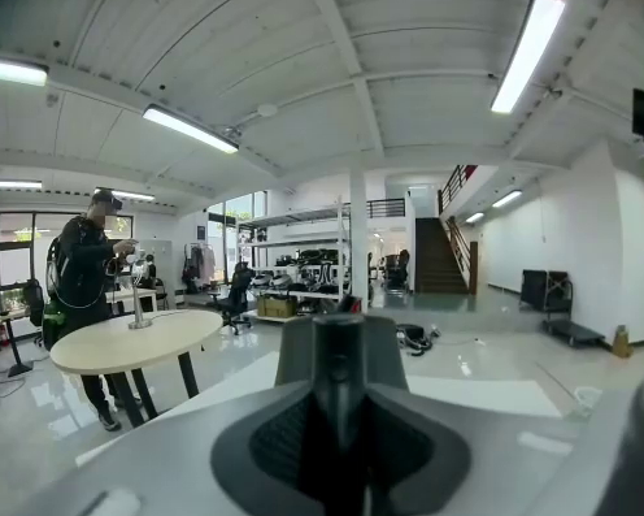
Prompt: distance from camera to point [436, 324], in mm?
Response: It's 2649 millimeters away.

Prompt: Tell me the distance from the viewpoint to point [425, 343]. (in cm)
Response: I'd say 206.2 centimeters.

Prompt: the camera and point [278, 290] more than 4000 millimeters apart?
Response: no

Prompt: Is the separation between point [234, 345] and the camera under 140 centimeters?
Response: no

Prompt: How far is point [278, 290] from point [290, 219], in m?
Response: Roughly 1.233 meters in a straight line.

